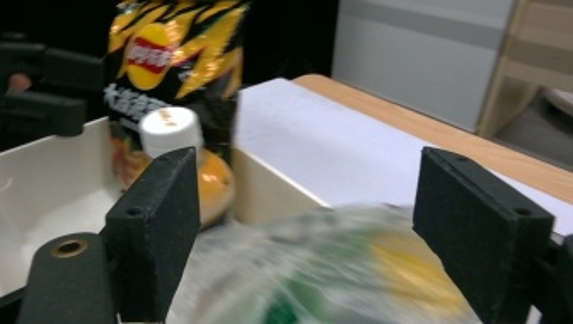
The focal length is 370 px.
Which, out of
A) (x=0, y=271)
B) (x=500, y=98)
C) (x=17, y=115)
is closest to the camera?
(x=17, y=115)

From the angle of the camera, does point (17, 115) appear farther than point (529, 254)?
Yes

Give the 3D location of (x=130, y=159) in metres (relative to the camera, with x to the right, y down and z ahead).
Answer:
(-0.140, -0.002, 0.329)

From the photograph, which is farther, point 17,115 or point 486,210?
point 17,115

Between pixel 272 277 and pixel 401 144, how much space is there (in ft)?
1.16

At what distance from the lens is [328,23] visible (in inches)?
59.04

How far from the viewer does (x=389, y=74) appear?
65.39 inches

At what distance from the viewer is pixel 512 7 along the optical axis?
1213mm

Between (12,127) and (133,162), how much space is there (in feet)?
0.43

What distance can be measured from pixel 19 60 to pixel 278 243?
0.22m

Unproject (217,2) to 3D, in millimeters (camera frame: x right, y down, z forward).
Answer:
(-53, -122, 277)

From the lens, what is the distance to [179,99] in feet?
0.93

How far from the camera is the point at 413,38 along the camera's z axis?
4.935 ft

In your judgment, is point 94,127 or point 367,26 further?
point 367,26

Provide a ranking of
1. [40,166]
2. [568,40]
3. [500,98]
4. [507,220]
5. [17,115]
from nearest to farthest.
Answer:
[507,220] → [17,115] → [40,166] → [568,40] → [500,98]

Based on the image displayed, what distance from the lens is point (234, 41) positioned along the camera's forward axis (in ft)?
0.87

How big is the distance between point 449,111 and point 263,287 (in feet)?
5.10

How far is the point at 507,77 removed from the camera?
137.1cm

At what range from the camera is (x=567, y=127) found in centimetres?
163.6

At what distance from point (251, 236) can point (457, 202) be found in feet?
0.39

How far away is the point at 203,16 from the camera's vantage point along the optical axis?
0.28 metres

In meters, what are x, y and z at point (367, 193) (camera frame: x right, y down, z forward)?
(0.086, 0.033, 0.400)

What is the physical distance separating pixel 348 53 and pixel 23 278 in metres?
1.68
